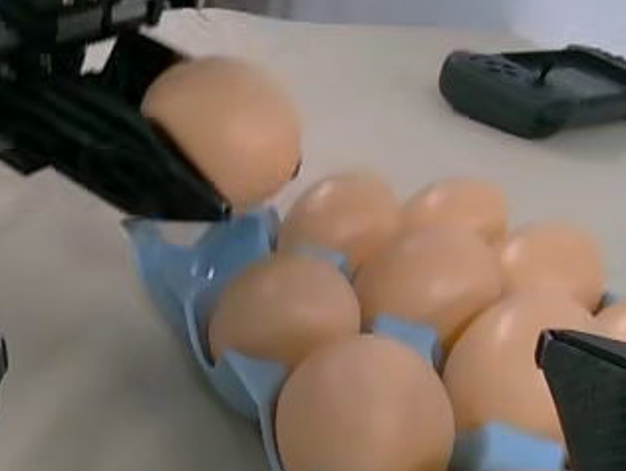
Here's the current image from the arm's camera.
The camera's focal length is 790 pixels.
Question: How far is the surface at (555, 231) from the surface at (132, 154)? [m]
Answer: Roughly 0.152 metres

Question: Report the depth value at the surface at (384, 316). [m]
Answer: Roughly 0.230 metres

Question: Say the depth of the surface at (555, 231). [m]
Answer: Roughly 0.279 metres

